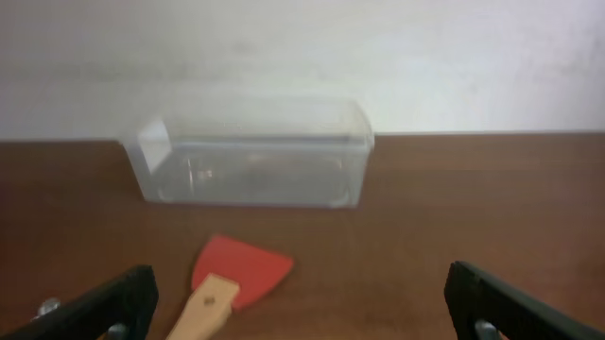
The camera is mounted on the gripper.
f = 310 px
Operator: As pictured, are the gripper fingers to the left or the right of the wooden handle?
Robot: Right
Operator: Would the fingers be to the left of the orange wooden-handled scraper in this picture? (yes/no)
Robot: No
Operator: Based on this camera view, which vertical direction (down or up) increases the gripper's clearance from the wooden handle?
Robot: Up
